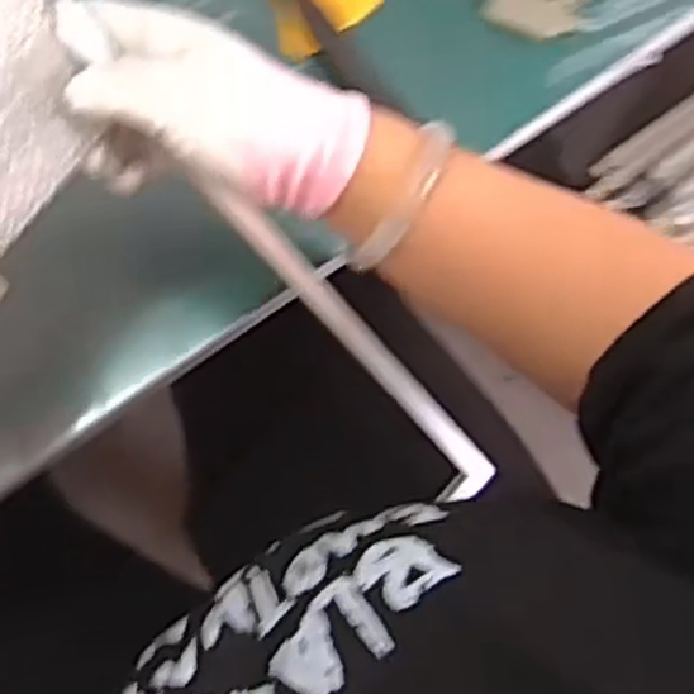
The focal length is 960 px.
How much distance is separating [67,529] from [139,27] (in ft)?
1.405

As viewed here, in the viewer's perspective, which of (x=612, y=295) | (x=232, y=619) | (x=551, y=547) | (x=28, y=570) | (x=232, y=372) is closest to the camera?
(x=551, y=547)

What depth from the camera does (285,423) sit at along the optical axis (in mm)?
791

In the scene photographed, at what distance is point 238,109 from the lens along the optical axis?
437mm

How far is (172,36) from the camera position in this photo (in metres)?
0.440

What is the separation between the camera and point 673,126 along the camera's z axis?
30.36 inches

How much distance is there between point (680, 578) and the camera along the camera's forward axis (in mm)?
299

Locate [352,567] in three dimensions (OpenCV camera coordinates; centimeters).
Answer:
(0.2, 8.8, 37.4)

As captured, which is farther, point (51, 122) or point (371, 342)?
point (371, 342)

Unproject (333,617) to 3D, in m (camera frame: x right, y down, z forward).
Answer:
(-0.005, 0.104, 0.359)

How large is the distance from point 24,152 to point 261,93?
107 millimetres

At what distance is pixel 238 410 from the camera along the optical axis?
0.783 metres

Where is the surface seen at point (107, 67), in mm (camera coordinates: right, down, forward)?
(-105, -119, 433)

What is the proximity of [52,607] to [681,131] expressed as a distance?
1.965ft

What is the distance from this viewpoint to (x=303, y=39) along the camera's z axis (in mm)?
586

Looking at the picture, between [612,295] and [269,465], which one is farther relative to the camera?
[269,465]

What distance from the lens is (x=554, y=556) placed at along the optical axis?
329mm

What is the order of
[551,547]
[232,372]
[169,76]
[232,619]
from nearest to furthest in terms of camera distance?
[551,547] < [232,619] < [169,76] < [232,372]

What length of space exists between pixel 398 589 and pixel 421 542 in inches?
1.09

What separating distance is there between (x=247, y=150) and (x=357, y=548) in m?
0.182

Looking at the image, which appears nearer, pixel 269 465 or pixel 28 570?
pixel 28 570

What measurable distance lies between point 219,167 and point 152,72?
0.156 ft

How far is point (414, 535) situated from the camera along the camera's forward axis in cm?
37.8
